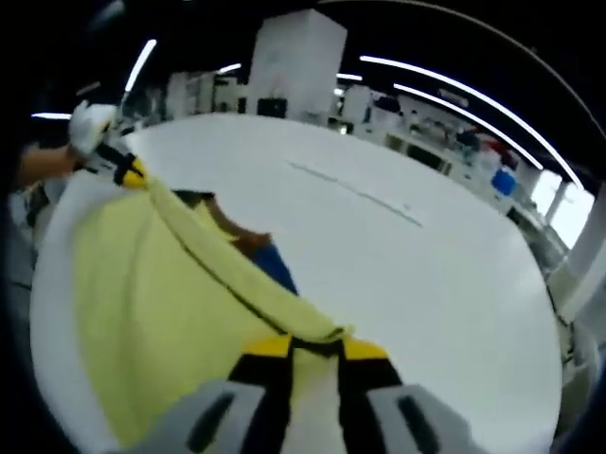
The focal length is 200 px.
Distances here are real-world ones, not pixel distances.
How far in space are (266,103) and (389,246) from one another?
2.748 m

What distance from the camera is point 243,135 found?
1.870 feet

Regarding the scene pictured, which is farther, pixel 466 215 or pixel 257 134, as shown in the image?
pixel 257 134

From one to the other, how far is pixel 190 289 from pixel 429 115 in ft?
18.196

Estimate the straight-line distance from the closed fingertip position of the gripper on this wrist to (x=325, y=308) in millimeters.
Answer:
25

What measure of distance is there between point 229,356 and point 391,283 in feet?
0.507

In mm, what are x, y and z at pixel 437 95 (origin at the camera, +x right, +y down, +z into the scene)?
(3356, -3920, 3320)

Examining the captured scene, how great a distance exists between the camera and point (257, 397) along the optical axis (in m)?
0.052

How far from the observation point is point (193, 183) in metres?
0.278

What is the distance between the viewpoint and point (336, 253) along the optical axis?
8.02 inches

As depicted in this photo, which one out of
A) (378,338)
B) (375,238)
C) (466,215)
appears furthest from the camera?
(466,215)

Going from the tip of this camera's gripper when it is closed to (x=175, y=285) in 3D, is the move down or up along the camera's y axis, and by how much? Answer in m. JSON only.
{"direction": "up", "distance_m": 0.025}

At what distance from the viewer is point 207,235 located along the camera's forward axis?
0.476 feet

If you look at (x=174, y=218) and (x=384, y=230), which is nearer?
(x=174, y=218)

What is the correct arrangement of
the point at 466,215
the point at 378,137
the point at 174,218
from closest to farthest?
the point at 174,218 → the point at 466,215 → the point at 378,137

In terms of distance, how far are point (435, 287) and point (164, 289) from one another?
0.828ft

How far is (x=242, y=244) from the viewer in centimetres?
18.2

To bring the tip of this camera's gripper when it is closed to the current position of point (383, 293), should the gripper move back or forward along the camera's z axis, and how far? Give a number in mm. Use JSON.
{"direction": "forward", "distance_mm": 42}

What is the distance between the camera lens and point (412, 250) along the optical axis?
0.748 ft

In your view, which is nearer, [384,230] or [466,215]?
[384,230]

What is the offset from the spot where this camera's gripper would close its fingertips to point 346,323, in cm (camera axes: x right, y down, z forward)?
(1.6, 0.7, 1.6)

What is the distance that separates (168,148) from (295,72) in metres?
2.669

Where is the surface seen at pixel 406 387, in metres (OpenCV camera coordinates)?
(0.036, 0.055, 0.054)

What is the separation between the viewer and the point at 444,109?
3459 millimetres

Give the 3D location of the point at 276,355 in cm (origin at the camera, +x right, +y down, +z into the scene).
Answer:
(-1.6, 5.4, 8.5)

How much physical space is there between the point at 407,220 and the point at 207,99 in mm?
5578

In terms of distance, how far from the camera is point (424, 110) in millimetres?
3522
